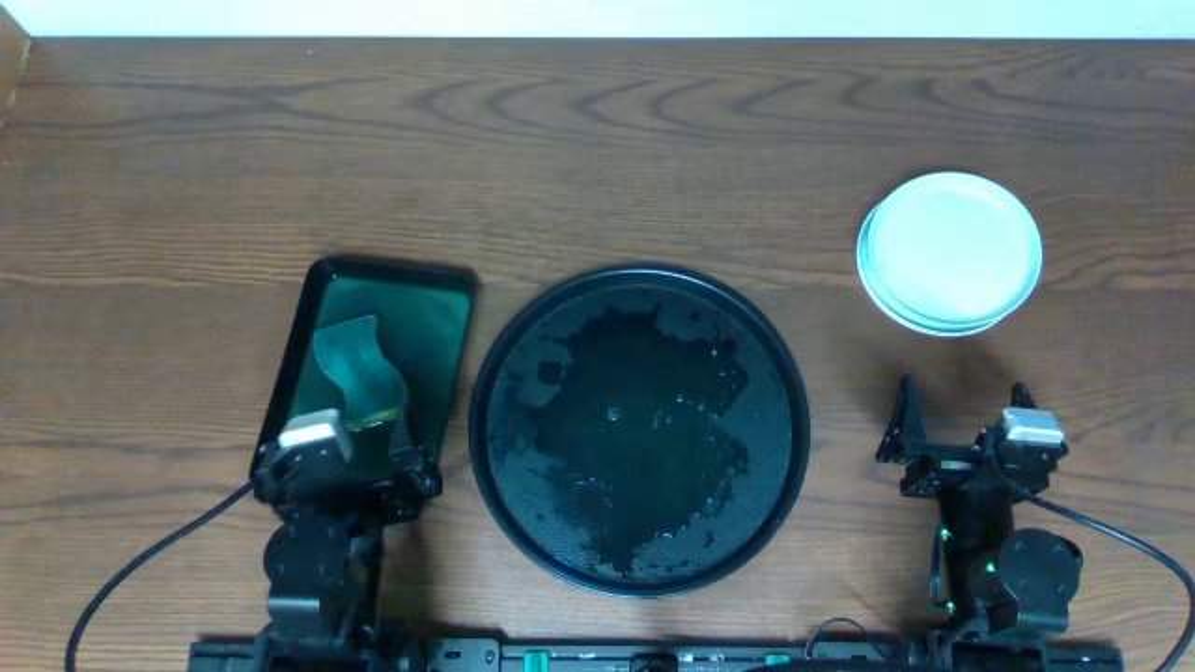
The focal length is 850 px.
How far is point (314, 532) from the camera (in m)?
0.58
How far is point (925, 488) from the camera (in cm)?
72.0
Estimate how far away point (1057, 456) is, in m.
0.70
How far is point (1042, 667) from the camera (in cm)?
63.2
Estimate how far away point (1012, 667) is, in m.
0.63
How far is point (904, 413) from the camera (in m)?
0.72
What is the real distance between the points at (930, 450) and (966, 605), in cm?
12.1
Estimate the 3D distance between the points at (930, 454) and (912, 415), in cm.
3.8
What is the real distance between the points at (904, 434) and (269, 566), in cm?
49.4
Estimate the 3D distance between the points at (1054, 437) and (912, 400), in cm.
11.6
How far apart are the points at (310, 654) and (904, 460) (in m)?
0.49
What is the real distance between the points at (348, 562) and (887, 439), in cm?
46.3
